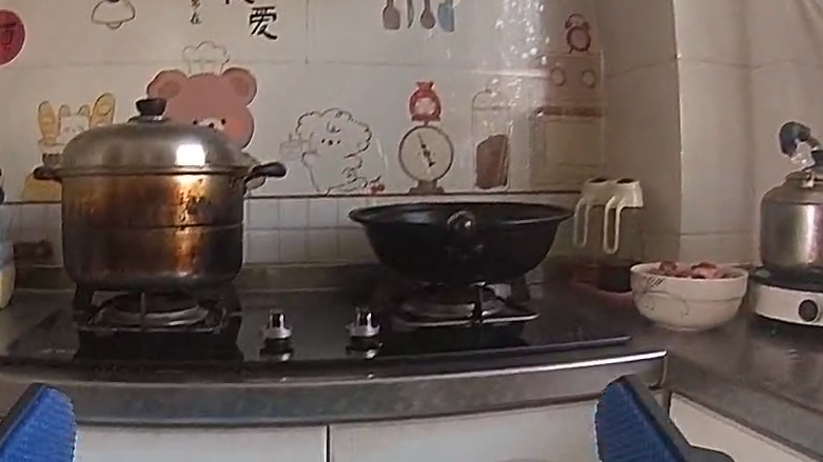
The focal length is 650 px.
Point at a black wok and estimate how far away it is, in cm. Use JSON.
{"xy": [432, 242], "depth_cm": 82.7}
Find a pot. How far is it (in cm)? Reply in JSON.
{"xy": [152, 189], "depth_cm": 76.6}
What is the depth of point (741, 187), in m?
1.000
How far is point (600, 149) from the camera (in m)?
1.237
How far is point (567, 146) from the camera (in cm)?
122.8
